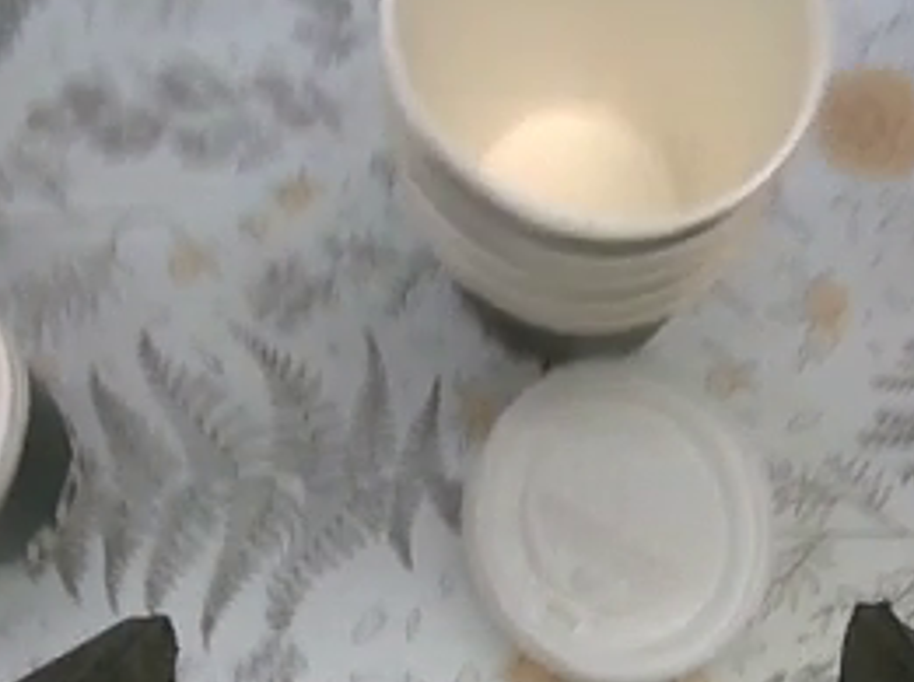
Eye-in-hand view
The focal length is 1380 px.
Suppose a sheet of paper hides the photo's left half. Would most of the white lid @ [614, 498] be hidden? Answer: no
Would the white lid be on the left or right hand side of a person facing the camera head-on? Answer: left
